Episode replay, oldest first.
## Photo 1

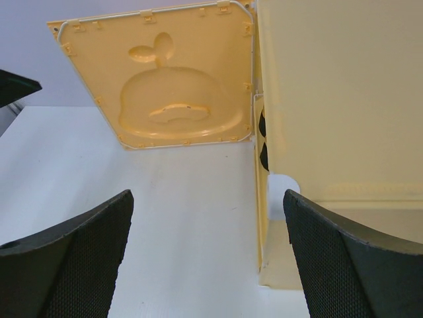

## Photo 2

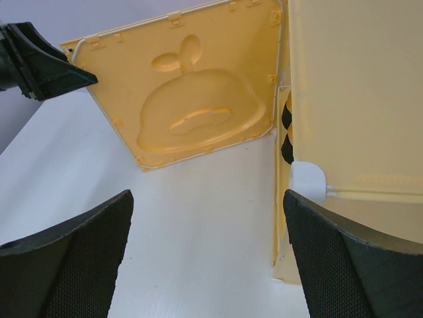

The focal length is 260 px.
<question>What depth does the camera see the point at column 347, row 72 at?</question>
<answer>25 cm or so.</answer>
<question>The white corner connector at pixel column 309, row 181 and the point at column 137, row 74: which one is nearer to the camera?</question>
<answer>It's the white corner connector at pixel column 309, row 181.</answer>
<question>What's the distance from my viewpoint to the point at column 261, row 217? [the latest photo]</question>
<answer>Roughly 55 cm.</answer>
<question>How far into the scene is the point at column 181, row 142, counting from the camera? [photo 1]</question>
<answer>Maybe 69 cm.</answer>
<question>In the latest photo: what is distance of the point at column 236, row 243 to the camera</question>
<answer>52 cm.</answer>
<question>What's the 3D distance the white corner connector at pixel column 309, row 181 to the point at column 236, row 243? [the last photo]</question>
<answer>About 37 cm, straight-line.</answer>
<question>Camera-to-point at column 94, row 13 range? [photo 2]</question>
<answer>Approximately 65 cm.</answer>
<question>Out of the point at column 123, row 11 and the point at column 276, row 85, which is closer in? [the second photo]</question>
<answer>Pretty sure it's the point at column 276, row 85.</answer>
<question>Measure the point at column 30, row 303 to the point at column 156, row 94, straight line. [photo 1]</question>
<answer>About 54 cm, straight-line.</answer>
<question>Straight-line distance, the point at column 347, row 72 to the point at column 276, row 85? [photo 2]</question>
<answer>My estimate is 30 cm.</answer>
